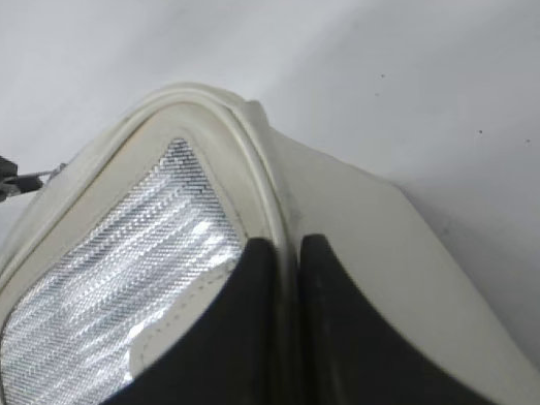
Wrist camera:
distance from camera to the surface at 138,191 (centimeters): 15.1
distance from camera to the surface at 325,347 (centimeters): 7.5
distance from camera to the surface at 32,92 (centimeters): 40.2
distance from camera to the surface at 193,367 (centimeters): 7.2
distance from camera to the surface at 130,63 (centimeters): 34.2
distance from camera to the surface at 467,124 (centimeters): 20.9
